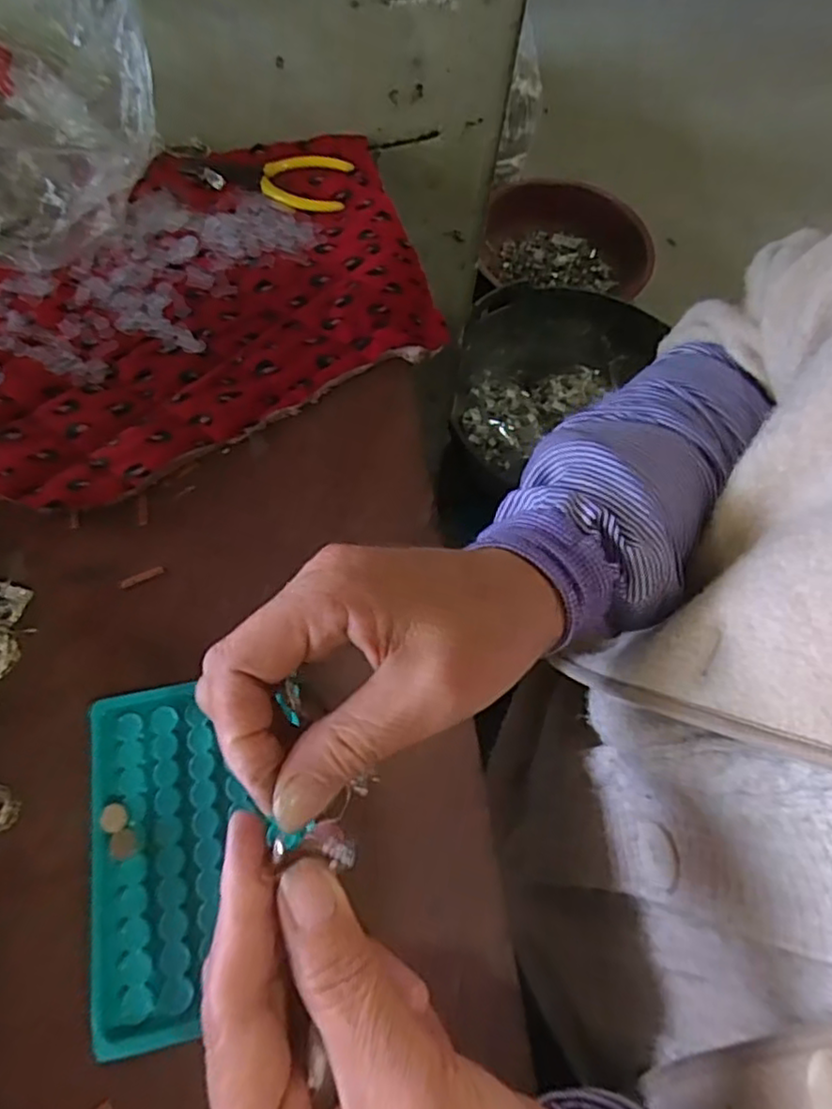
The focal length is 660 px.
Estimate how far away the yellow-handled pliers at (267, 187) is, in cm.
46.7
